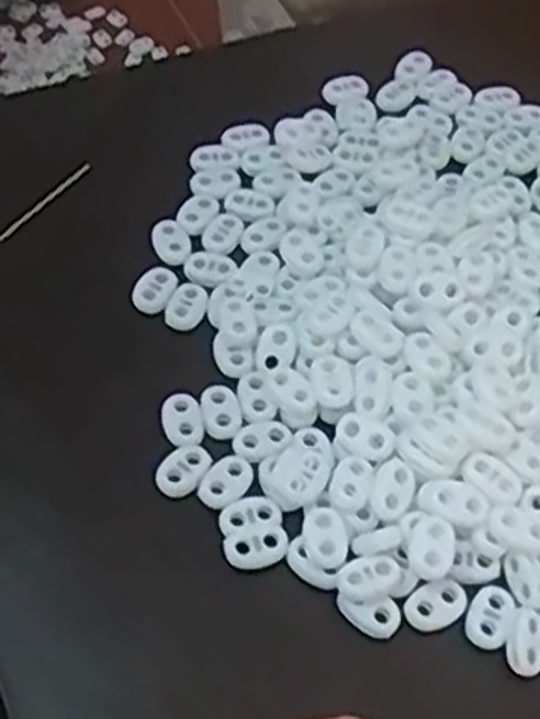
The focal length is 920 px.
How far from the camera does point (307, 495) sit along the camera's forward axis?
12.84 inches

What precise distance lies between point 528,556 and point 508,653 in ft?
0.113

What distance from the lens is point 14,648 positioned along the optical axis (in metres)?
0.302

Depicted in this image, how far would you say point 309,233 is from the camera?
0.409 m

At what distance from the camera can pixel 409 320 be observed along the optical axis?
1.241ft

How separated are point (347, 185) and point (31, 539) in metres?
0.214

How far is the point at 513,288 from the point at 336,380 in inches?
3.73

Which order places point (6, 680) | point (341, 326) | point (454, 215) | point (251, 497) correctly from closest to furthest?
1. point (6, 680)
2. point (251, 497)
3. point (341, 326)
4. point (454, 215)

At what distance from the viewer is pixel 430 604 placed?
1.029 ft

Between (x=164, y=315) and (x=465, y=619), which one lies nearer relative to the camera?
(x=465, y=619)

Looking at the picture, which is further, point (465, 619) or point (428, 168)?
point (428, 168)

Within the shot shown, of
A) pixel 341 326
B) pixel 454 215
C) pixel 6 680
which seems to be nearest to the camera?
pixel 6 680

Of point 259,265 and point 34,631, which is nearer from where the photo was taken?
point 34,631

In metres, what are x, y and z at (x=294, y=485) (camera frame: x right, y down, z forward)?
(0.009, 0.045, 0.326)

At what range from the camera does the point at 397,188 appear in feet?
1.378

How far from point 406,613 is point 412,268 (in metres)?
0.142

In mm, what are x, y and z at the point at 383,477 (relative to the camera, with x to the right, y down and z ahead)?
(41, 43, 330)

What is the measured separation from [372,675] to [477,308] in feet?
0.503

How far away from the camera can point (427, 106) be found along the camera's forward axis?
1.531ft

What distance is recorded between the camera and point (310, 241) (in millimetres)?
401

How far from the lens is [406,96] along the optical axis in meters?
0.470

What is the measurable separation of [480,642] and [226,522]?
96 millimetres

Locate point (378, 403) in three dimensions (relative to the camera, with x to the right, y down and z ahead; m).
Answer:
(0.040, 0.017, 0.344)
